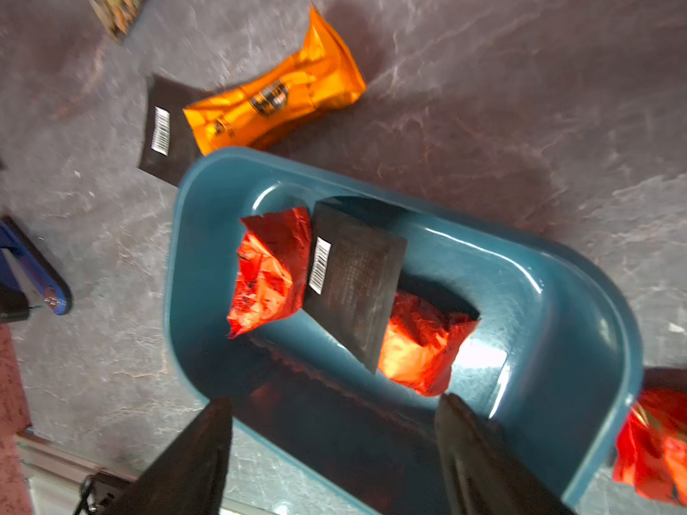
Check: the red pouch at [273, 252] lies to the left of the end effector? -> Yes
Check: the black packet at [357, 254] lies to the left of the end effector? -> No
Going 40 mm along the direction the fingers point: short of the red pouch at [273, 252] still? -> Yes
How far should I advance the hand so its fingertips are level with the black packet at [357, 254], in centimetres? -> 9.3
